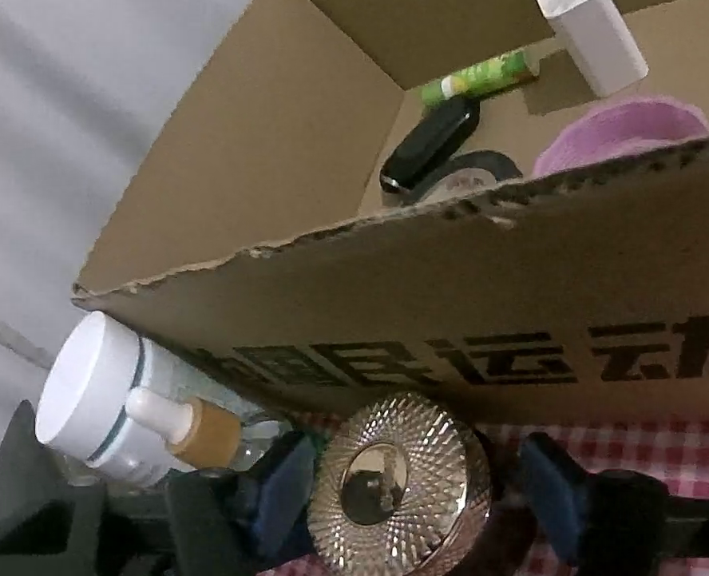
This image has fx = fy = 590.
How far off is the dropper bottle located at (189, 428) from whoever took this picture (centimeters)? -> 16.4
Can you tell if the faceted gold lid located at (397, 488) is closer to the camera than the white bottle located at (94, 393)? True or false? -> true
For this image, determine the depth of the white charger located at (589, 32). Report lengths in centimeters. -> 20.5
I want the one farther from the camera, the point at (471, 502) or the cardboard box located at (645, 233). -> point at (471, 502)
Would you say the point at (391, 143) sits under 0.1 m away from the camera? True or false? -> false
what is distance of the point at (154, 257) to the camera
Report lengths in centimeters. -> 23.5
